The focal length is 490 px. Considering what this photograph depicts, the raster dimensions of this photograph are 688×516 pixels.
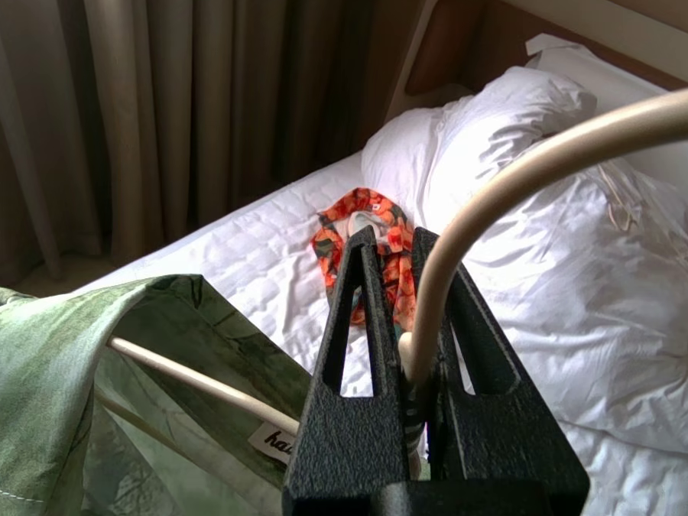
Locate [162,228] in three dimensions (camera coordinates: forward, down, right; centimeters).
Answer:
(185.3, -10.8, -67.6)

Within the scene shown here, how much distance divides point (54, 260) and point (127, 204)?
36.5 centimetres

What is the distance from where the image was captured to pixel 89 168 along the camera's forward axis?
5.682 feet

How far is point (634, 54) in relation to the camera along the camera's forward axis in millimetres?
1291

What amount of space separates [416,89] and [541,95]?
0.577 metres

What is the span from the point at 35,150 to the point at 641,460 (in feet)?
6.084

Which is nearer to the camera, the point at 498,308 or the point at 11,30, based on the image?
the point at 498,308

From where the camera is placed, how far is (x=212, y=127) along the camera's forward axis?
1.731 m

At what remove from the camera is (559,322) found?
2.981ft

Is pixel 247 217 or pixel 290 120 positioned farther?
pixel 290 120

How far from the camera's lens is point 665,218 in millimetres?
1128

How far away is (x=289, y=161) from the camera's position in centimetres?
214.4

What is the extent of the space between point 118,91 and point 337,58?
90.7 cm

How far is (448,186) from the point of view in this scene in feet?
3.514

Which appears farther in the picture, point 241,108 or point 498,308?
point 241,108

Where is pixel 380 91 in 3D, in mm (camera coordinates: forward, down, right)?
(2066, -701, 154)

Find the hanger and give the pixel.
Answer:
(556,154)

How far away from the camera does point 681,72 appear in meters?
1.239
